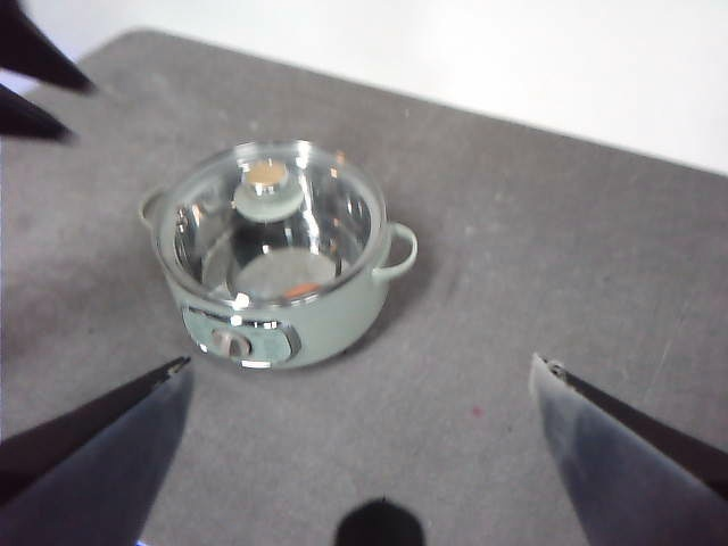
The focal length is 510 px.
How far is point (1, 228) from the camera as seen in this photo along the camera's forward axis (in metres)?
0.702

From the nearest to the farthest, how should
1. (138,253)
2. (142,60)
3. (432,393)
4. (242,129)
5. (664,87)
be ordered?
(432,393) < (138,253) < (664,87) < (242,129) < (142,60)

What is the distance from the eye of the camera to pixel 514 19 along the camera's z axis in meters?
0.762

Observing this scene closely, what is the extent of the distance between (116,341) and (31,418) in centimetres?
11.1

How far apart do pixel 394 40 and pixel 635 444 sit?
0.877m

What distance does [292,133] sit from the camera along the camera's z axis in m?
0.834

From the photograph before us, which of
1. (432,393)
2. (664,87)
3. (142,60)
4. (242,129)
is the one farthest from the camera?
(142,60)

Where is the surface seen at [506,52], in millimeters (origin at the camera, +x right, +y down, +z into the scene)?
(207, -339, 798)

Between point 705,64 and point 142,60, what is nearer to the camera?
point 705,64

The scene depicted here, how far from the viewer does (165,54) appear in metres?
0.990

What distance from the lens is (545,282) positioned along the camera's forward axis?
0.648 metres

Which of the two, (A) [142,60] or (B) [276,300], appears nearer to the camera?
(B) [276,300]

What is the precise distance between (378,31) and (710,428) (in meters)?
0.739

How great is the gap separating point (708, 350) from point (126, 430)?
2.145 feet

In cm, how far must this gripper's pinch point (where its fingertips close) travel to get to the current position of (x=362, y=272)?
36.3

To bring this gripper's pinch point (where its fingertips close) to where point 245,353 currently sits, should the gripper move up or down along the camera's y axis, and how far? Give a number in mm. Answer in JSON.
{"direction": "down", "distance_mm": 54}

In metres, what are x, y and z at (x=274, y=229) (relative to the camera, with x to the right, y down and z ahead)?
(-0.122, -0.053, 0.635)

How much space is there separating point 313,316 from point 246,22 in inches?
28.11

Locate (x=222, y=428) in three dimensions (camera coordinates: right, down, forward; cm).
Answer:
(-15.6, 16.3, 53.4)

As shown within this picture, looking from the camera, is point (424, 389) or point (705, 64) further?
point (705, 64)

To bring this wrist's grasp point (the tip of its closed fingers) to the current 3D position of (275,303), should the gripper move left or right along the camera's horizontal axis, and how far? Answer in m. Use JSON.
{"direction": "left", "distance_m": 0.090}

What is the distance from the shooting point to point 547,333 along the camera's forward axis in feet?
1.980

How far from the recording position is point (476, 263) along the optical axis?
669 mm

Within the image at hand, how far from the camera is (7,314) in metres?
0.617

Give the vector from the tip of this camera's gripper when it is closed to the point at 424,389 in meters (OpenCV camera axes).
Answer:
(0.056, 0.103, 0.426)

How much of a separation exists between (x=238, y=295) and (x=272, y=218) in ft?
0.469

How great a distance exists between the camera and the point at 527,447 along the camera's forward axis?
521 millimetres
